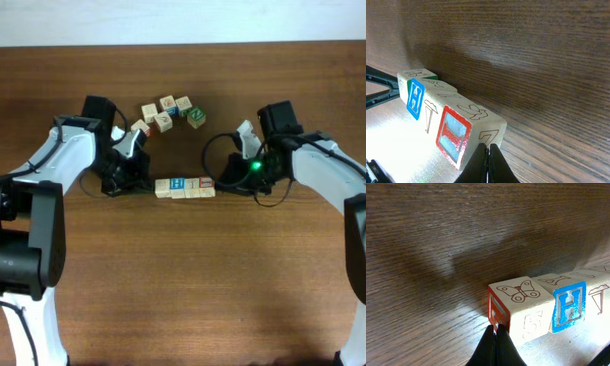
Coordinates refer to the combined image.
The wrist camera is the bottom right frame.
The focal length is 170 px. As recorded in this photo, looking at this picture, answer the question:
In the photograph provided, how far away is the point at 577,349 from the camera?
28.8cm

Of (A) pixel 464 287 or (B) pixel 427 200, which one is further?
(A) pixel 464 287

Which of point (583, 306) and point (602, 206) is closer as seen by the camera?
point (583, 306)

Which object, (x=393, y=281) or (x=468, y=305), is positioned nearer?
(x=393, y=281)

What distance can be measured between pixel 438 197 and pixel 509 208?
0.039m

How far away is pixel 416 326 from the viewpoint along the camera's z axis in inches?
3.51

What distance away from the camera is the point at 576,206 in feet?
0.397

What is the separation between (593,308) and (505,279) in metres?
0.070

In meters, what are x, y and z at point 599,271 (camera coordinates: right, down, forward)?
(0.093, -0.002, 0.131)

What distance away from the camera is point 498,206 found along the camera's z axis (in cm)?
8.6

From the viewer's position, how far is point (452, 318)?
0.329 ft

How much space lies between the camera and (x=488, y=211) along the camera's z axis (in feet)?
0.277

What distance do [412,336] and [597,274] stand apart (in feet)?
0.445

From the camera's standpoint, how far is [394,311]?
0.261 ft

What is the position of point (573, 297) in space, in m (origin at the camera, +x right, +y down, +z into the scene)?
(0.056, 0.015, 0.105)

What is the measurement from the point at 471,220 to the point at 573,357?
32.5 cm

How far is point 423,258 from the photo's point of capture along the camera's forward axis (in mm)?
77
